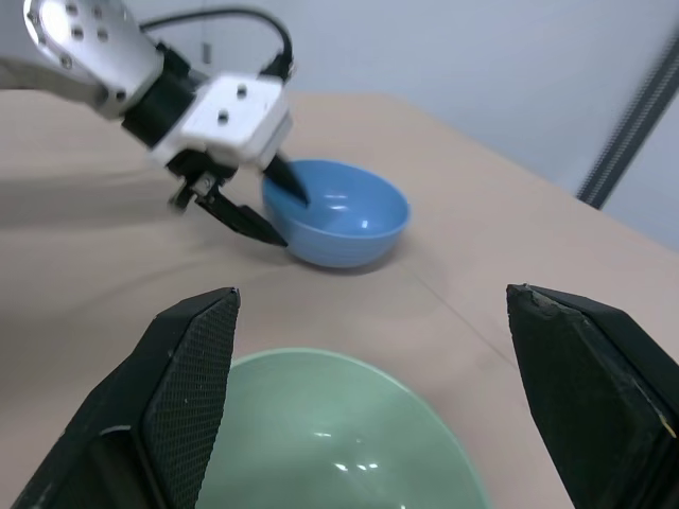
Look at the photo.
### If I'm looking through this camera, how far away is the green bowl located at (x=328, y=434)?
Approx. 8.8 inches

### What depth does the camera see the blue bowl located at (x=346, y=217) at?
Approx. 15.8 inches

### Checking: how far is point (x=612, y=111) from my camera right now?
Approx. 31.2 inches

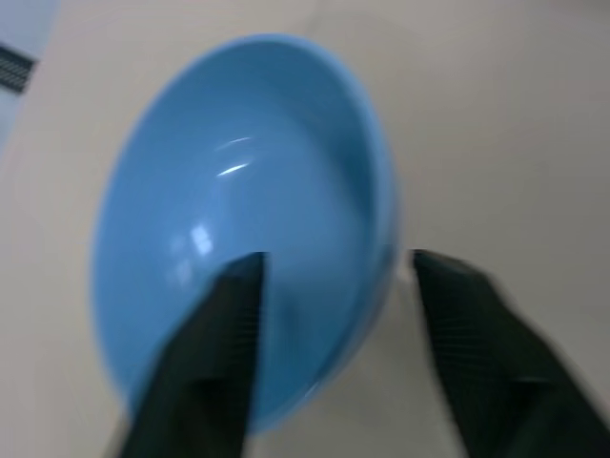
### If I'm looking through this camera, how far away is point (x=159, y=117)?
Approx. 7.2 inches

### What depth does the camera see point (x=490, y=302) at?
Approx. 2.9 inches

### Checking: how far is the blue bowl located at (x=238, y=192) from my camera right now?
Approx. 7.2 inches

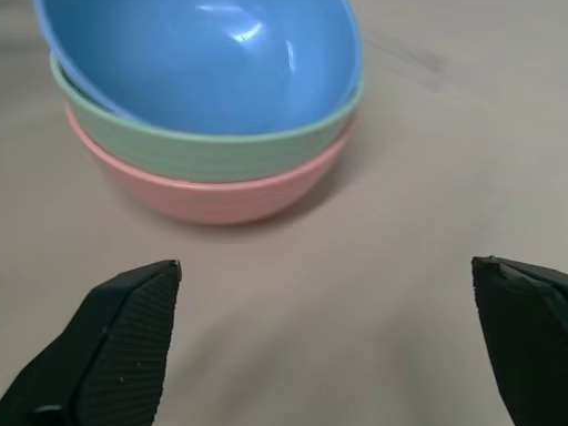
### If I'm looking through this camera, how far away is the blue bowl located at (x=199, y=43)?
Approx. 9.7 inches

### What depth does the camera see point (x=427, y=135) at?
Approx. 11.4 inches

### Checking: how far is point (x=310, y=95) from my camera right now?
Approx. 9.2 inches

